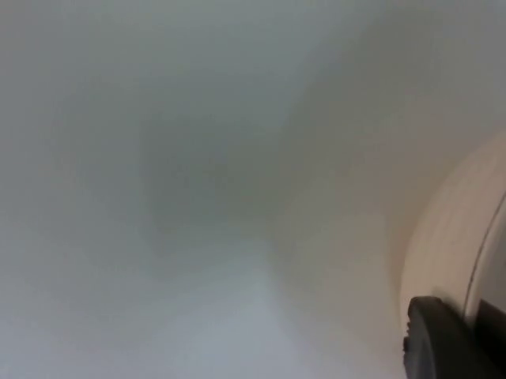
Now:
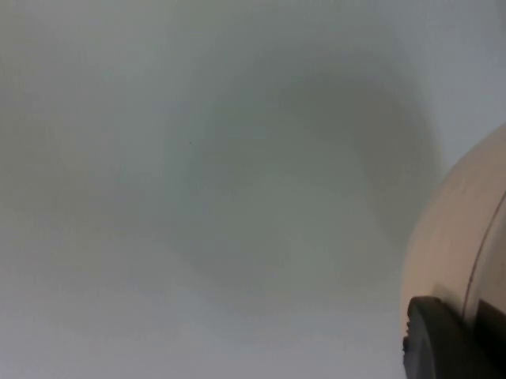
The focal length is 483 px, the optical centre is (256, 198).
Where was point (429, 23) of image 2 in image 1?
out of view
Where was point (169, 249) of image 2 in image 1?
out of view
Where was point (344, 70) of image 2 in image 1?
out of view
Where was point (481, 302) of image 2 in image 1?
on the gripper
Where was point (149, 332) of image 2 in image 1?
out of view
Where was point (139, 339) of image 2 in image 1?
out of view
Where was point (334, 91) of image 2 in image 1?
out of view
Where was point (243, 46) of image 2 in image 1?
out of view
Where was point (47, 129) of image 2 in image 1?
out of view
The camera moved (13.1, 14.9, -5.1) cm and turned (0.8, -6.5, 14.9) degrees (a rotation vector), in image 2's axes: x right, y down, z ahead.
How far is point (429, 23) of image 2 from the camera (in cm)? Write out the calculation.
In image 1: out of view, so can't triangulate
Depth by eye ≈ 25.8 cm
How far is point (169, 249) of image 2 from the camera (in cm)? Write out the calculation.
In image 1: out of view, so can't triangulate
Depth by eye ≈ 22.8 cm
